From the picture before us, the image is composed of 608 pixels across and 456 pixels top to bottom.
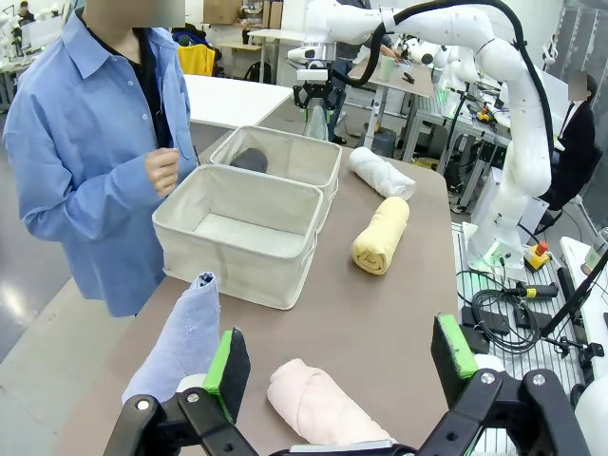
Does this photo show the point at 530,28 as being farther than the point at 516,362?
Yes

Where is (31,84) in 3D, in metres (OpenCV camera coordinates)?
(-0.468, -0.257, 0.418)

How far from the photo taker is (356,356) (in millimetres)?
572

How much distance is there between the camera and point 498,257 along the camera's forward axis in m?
0.969

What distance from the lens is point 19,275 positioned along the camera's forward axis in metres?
1.590

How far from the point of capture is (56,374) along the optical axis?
1.192 m

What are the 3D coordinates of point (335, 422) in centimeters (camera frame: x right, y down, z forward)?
(4.3, 25.1, 40.8)

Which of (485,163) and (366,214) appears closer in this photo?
(366,214)

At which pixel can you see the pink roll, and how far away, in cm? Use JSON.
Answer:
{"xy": [318, 405], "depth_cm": 42.6}

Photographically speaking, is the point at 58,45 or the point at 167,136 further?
the point at 167,136

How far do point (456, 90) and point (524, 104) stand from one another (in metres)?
1.942

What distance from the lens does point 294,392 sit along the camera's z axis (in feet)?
1.456

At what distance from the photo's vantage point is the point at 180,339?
0.411m

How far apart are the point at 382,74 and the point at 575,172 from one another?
150.1 centimetres

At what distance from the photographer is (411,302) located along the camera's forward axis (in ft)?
2.232

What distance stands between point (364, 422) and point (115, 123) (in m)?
0.642

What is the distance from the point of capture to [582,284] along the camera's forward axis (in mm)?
591

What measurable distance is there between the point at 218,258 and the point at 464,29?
2.460 feet
